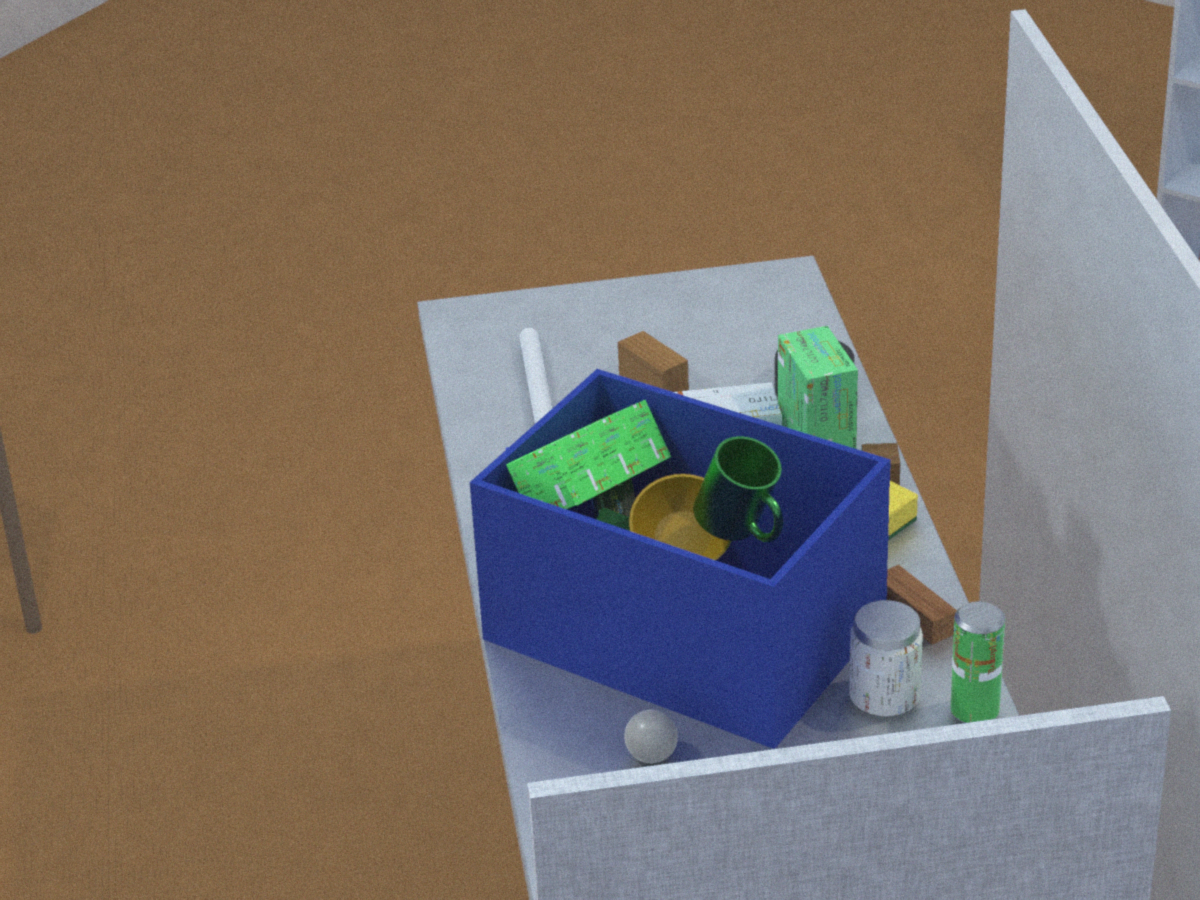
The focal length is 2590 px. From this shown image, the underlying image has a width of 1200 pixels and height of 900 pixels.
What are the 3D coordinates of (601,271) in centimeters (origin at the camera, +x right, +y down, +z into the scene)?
(0.3, -37.1, 537.2)

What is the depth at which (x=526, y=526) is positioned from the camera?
280.8 cm

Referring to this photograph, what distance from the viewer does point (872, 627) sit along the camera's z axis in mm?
2765

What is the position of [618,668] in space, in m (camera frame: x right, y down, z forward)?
(0.020, 0.240, 2.844)

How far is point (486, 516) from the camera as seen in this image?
283.6 centimetres

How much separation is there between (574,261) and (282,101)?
1047 millimetres

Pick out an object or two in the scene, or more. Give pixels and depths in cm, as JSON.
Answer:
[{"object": "block", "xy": [922, 604], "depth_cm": 291.3}, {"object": "box", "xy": [817, 386], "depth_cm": 307.3}]

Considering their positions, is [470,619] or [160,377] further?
[160,377]

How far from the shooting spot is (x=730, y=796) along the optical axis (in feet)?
7.499

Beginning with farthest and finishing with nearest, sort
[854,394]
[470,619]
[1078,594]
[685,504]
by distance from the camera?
[470,619]
[1078,594]
[854,394]
[685,504]

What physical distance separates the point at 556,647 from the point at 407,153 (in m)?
3.105

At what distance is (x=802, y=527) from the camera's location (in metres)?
2.936

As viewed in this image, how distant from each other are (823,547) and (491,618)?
0.414m

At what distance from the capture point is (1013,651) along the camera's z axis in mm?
3866

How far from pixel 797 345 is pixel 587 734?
1.954ft

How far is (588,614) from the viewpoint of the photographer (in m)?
2.826

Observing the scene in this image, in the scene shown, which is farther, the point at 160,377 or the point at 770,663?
the point at 160,377

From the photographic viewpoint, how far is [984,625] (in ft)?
8.918
